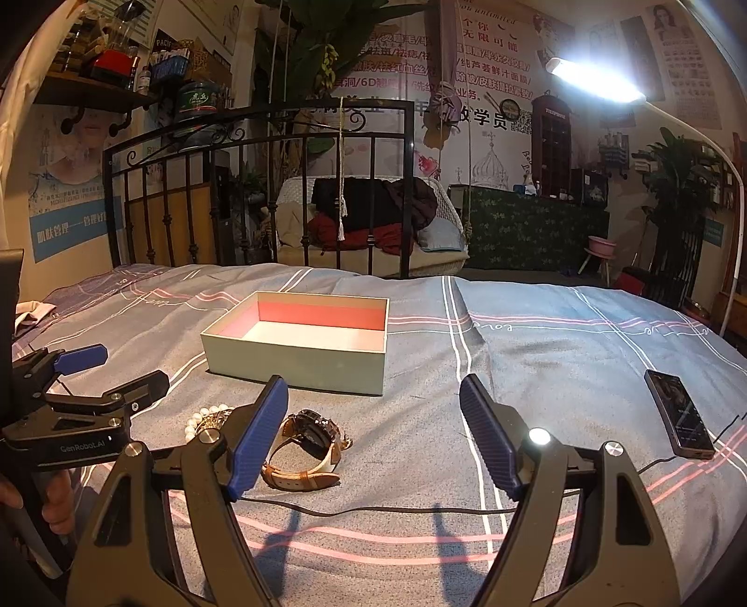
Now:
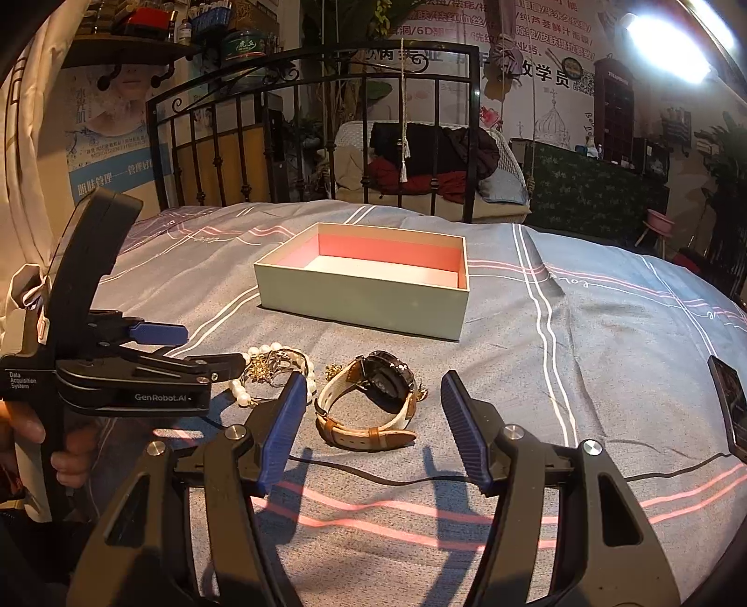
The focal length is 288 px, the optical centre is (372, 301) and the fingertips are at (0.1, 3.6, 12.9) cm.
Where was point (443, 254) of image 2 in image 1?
[371, 315]
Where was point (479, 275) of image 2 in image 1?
[406, 331]
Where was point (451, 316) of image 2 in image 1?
[372, 375]
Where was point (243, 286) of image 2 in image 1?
[192, 351]
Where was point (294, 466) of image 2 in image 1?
[244, 504]
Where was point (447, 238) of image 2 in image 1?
[373, 301]
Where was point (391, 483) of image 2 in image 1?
[322, 515]
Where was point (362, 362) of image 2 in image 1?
[294, 419]
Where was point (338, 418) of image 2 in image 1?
[277, 466]
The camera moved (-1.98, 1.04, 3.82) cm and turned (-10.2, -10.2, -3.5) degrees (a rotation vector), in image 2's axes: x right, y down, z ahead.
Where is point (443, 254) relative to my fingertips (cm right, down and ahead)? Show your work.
In image 1: (371, 315)
Lens distortion: too large to triangulate
Estimated depth ≈ 35.2 cm
Right of the camera ≈ 9.0 cm
Down from the camera ≈ -6.0 cm
Offset = (right, down, depth) - fingertips = (9.0, -6.0, 35.2) - (0.1, 3.6, 12.9) = (8.9, -9.6, 22.3) cm
If I closed now, would that point be between the fingertips? no
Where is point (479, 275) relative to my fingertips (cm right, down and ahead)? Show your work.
In image 1: (406, 331)
Lens distortion: too large to triangulate
Estimated depth ≈ 34.6 cm
Right of the camera ≈ 13.6 cm
Down from the camera ≈ -3.3 cm
Offset = (right, down, depth) - fingertips = (13.6, -3.3, 34.6) - (0.1, 3.6, 12.9) = (13.5, -6.9, 21.7) cm
If I closed now, would that point be between the fingertips? no
